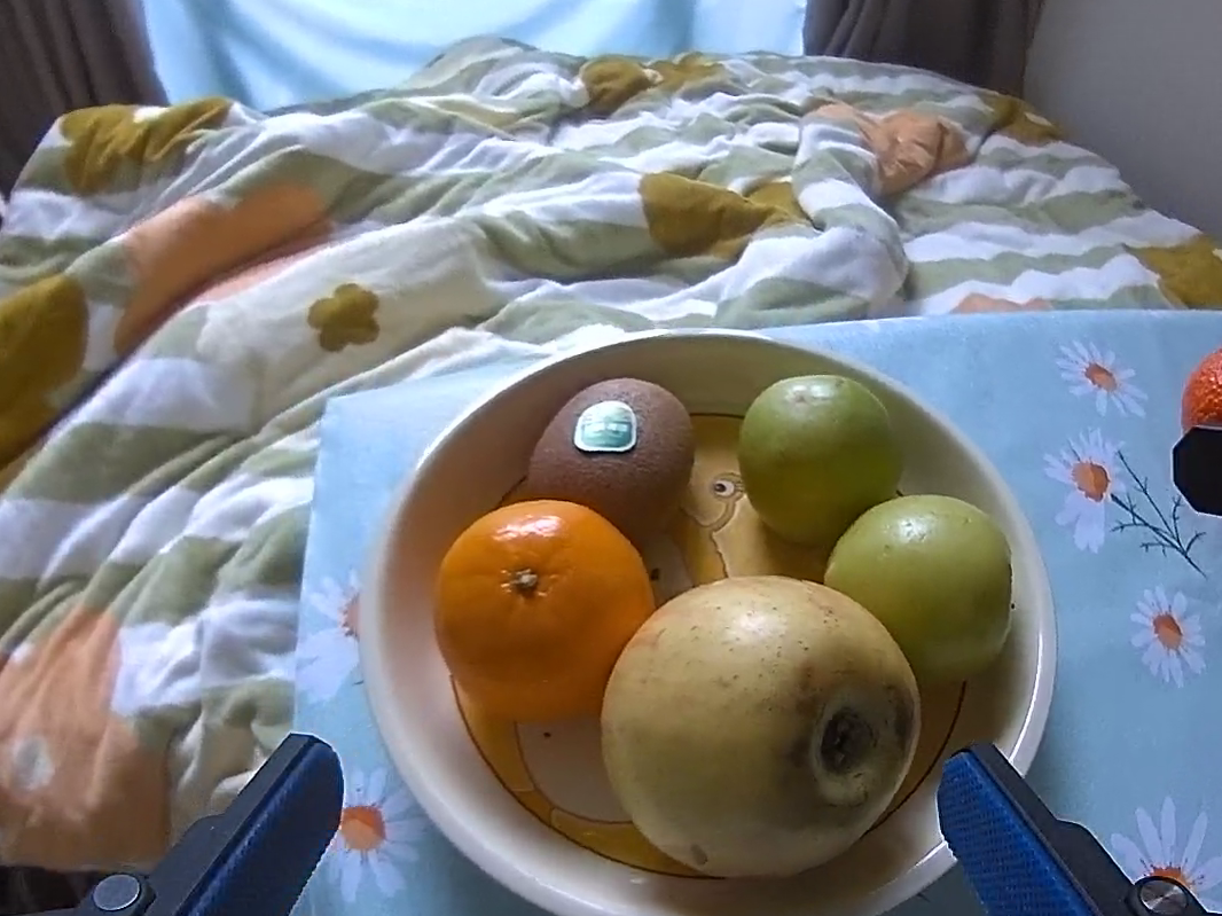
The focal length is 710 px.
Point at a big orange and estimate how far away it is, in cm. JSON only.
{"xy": [543, 592], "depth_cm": 16.5}
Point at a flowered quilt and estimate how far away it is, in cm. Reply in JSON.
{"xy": [289, 256], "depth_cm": 62.5}
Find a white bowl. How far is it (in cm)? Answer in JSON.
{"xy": [461, 779], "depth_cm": 16.9}
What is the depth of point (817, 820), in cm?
12.8
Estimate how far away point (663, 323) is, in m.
0.57
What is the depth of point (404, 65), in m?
1.10
